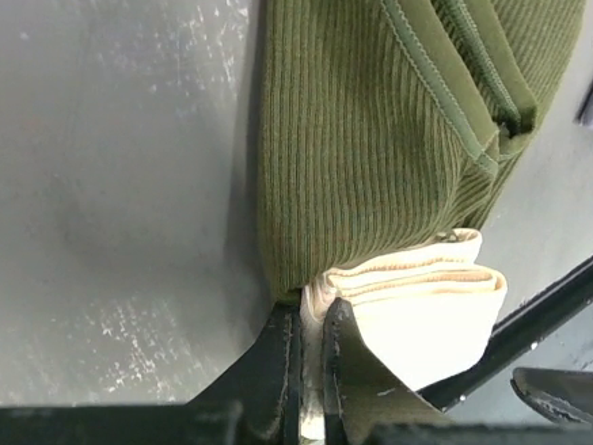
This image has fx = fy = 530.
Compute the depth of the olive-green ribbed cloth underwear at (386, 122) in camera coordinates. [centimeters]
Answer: 12.3
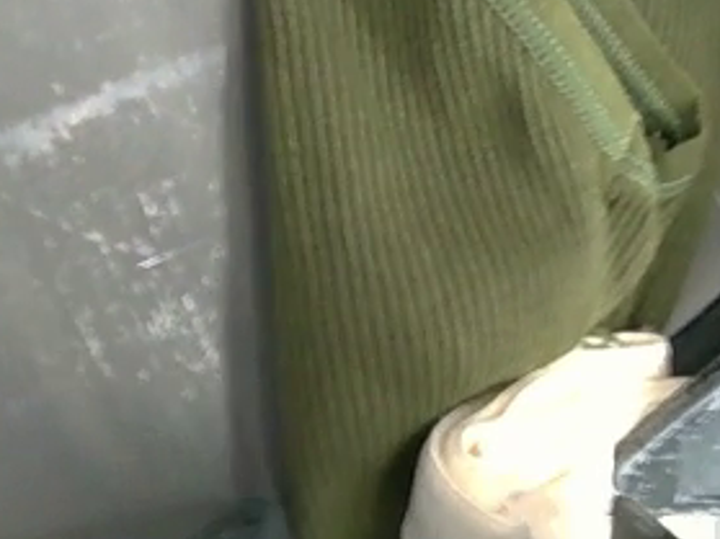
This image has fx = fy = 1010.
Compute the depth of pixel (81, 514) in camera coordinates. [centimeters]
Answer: 13.5
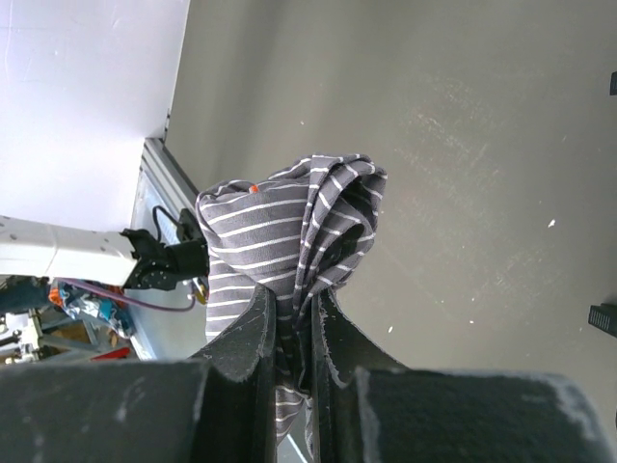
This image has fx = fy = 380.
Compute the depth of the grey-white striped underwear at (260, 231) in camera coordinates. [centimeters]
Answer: 12.8
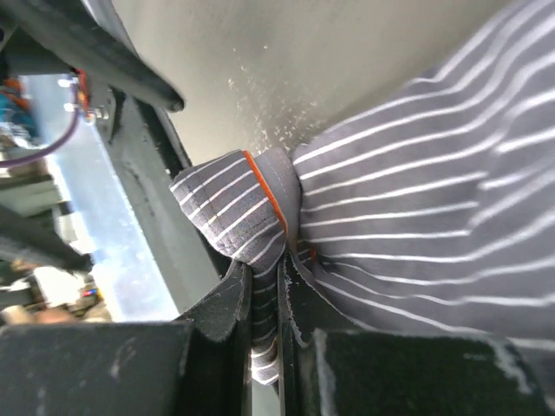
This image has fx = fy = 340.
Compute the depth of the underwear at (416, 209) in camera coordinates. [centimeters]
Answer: 9.7
